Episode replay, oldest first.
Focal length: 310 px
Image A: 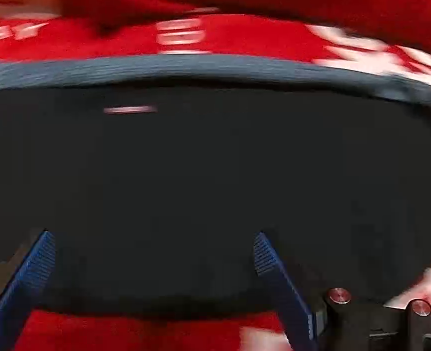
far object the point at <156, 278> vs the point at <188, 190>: point at <188, 190>
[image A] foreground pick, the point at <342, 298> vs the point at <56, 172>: point at <342, 298>
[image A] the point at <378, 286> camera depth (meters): 0.164
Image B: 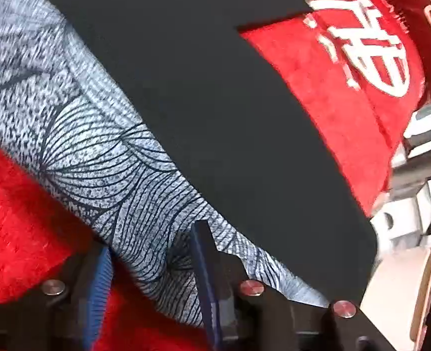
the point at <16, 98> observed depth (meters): 0.092
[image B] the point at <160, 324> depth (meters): 0.131
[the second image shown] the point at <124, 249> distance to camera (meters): 0.110
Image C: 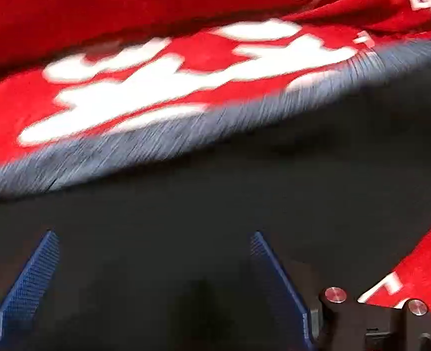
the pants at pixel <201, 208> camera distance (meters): 0.182
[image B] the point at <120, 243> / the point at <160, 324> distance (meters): 0.051
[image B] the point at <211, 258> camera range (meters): 0.095
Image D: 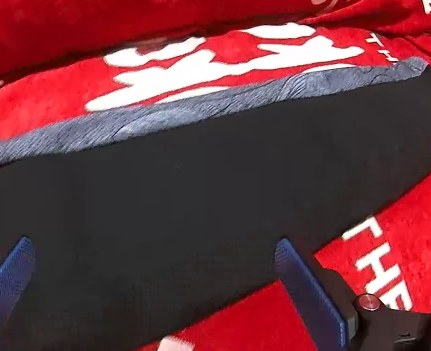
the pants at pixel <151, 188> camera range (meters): 0.233
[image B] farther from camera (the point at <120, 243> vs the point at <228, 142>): point at <228, 142>
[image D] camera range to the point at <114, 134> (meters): 0.253
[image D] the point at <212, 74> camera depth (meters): 0.342
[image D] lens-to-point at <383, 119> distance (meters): 0.299
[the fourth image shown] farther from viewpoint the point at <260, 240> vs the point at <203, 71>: point at <203, 71>
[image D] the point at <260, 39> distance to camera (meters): 0.399
